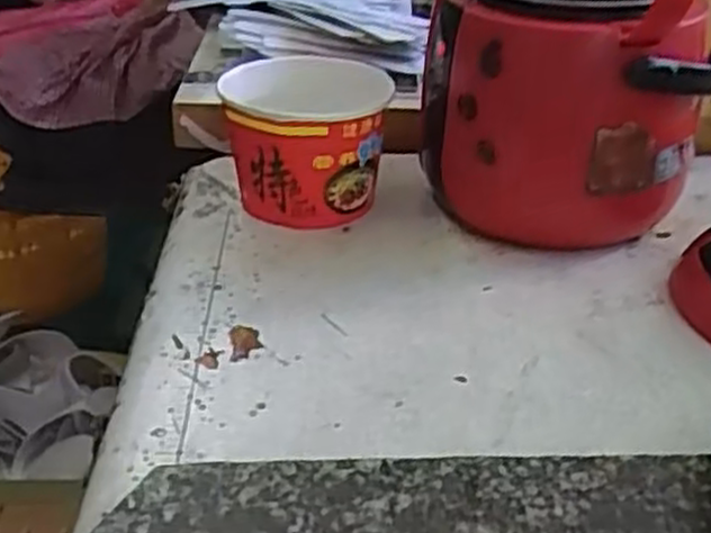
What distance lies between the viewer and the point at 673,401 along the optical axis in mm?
464

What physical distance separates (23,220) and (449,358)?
1.154m

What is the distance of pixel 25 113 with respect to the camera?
1045 millimetres

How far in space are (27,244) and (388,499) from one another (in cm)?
128.7

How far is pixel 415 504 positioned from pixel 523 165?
9.81 inches

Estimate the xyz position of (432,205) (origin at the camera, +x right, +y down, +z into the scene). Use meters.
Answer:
(0.055, -0.044, 0.643)

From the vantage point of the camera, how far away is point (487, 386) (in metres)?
0.474

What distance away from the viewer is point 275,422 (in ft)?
1.482

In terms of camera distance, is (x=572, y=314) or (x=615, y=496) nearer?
(x=615, y=496)

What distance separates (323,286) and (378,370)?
0.090m

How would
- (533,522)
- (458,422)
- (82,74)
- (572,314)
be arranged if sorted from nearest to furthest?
(533,522) < (458,422) < (572,314) < (82,74)

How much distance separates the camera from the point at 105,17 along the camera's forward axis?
104.9 cm

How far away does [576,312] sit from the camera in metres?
0.535

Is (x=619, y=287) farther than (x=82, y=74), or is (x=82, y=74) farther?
(x=82, y=74)

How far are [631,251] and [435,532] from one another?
29.5 centimetres

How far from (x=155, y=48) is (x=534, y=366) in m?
0.786

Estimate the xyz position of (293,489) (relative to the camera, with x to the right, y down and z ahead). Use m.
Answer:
(-0.027, 0.096, 0.386)

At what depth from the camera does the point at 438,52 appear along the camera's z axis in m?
0.570

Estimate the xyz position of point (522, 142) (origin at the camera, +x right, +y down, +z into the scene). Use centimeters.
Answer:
(10.3, -7.6, 54.9)

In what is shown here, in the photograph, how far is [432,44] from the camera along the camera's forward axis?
1.871 ft

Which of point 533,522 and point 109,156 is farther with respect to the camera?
point 109,156

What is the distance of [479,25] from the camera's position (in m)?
0.529

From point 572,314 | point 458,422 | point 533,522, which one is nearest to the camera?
point 533,522
